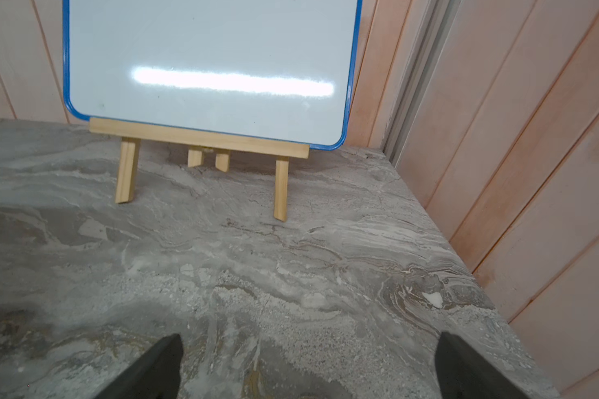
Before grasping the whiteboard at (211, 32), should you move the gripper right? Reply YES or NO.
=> NO
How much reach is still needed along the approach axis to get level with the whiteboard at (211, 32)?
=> about 262mm
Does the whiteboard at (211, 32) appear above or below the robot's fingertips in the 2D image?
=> above
